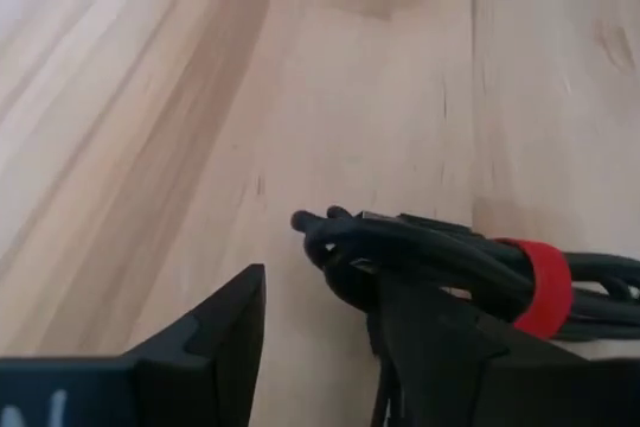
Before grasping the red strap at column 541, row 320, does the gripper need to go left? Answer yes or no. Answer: no
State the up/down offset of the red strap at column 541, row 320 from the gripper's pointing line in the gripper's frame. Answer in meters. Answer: 0.004 down
